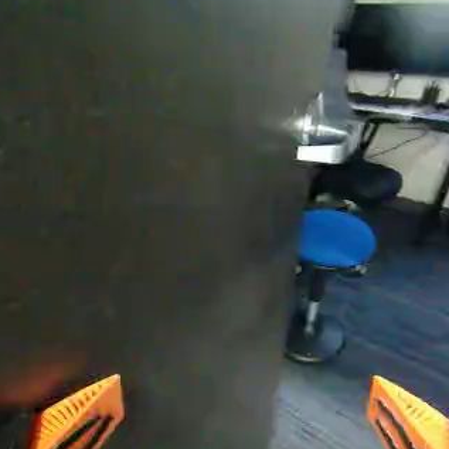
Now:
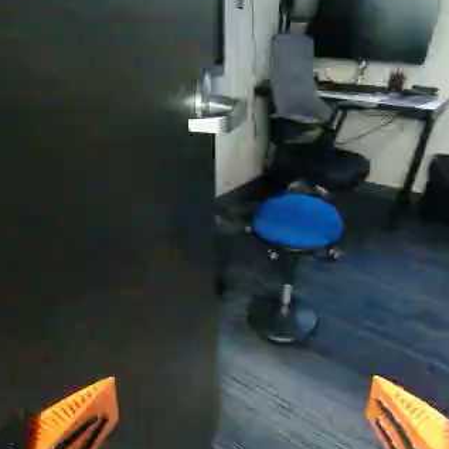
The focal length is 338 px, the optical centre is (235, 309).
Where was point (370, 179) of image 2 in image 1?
[401, 194]
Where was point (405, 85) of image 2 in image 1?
[440, 99]
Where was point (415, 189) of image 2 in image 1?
[447, 205]
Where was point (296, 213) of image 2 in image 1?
[325, 228]
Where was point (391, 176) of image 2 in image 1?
[423, 191]
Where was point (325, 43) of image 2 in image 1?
[357, 55]
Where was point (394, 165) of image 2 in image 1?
[426, 180]
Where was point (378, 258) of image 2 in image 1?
[408, 276]
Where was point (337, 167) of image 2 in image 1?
[368, 181]
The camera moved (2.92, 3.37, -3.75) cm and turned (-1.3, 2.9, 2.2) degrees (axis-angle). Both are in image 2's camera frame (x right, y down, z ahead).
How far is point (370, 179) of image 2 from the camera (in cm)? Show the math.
Match in image 1: (401, 194)
Lens distortion: small
Corrected for the turn = (401, 194) rotated by (1.3, -2.9, -2.2) degrees = (377, 182)
Parallax in x = 377 - 370 = 7 px, too small to triangulate
Depth by eye ≈ 281.5 cm
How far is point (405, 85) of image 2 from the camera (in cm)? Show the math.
Match in image 1: (440, 99)
Lens distortion: small
Corrected for the turn = (440, 99) rotated by (1.3, -2.9, -2.2) degrees = (412, 87)
Parallax in x = 412 - 405 = 7 px, too small to triangulate
Depth by eye ≈ 233.9 cm
